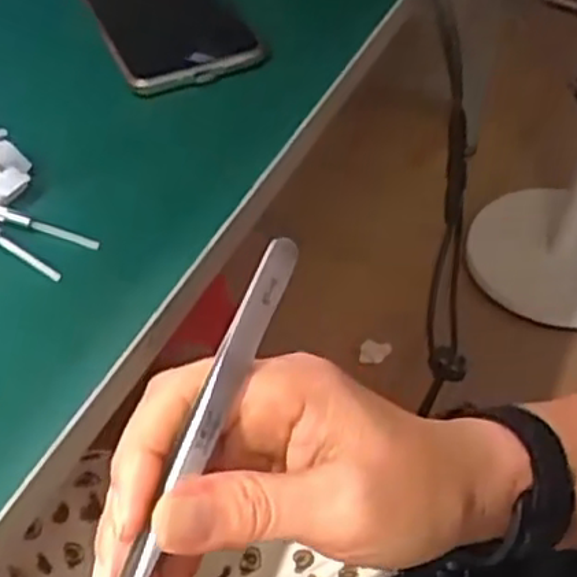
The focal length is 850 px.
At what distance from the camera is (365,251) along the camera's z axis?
57.57 inches

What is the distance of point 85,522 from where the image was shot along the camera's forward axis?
21.48 inches

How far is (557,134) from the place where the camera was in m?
1.811

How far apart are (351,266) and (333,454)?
3.962ft

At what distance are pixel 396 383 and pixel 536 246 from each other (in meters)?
0.323

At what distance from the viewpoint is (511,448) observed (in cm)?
29.9

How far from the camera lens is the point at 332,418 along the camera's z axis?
0.257m

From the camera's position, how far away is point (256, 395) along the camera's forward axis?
0.252 m

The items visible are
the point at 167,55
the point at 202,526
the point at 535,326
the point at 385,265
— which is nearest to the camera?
the point at 202,526

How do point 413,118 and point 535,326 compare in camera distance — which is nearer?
point 535,326

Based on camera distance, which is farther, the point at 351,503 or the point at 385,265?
the point at 385,265

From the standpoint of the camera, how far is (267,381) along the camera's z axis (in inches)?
9.95

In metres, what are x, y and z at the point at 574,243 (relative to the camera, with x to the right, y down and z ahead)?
(0.450, -0.071, 1.336)

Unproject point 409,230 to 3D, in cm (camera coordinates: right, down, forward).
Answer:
(20.8, -9.9, 147.2)

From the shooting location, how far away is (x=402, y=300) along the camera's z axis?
1544 millimetres

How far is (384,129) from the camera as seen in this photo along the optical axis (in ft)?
4.286

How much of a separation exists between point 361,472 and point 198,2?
0.436 m

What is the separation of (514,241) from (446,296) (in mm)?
713

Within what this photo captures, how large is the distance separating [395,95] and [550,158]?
2.413 ft

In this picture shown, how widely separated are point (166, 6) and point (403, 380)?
73.7 centimetres

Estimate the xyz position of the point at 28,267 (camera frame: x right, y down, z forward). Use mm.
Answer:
(-112, -9, 366)

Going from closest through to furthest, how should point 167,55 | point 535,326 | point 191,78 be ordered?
point 191,78 < point 167,55 < point 535,326

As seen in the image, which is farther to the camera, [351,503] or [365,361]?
[365,361]
